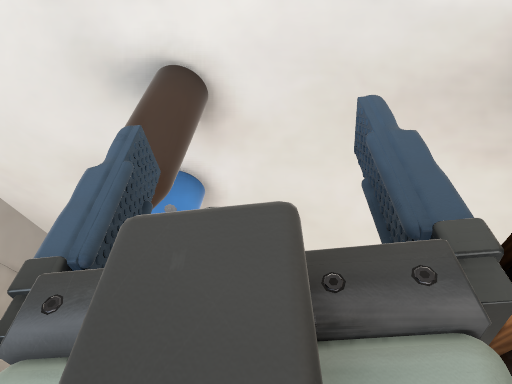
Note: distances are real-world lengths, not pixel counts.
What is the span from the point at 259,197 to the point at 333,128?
16.8 cm

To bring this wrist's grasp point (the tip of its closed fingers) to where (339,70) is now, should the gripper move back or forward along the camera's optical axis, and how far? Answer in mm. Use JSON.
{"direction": "forward", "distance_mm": 135}

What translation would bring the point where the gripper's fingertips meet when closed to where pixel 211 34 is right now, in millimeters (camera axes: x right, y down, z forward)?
(-36, -109, 131)

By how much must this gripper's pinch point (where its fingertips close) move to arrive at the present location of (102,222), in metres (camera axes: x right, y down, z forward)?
(-0.047, 0.035, -0.048)

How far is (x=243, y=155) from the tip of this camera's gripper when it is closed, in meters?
0.254

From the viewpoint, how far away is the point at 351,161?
0.381 metres

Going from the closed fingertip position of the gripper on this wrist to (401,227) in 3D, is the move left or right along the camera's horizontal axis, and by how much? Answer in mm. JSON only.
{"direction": "right", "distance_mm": 47}

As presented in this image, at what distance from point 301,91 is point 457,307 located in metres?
0.281

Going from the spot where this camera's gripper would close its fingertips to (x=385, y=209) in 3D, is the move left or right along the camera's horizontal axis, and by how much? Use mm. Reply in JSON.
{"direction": "right", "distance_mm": 48}

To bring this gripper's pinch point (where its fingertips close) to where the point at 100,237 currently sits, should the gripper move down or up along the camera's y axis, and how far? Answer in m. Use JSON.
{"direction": "down", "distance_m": 0.040}

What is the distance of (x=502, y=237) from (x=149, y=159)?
47.7cm

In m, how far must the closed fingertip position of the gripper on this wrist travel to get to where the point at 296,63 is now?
0.167

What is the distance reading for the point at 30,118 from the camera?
16.99 inches

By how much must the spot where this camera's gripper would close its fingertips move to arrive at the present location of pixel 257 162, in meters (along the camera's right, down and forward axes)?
(0.004, -0.011, 0.259)

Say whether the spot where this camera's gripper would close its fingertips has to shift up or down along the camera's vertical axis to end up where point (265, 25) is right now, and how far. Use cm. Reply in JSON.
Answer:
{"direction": "up", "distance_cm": 10.9}

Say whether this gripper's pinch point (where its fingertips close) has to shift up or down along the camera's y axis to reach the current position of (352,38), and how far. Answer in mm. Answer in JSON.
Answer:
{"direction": "up", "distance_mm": 96}

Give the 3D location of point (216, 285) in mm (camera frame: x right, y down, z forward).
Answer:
(-5, 13, 46)

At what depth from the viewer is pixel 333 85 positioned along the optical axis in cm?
30.5

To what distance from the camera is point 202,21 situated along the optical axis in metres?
0.279

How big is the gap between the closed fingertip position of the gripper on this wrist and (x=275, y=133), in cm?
21.7
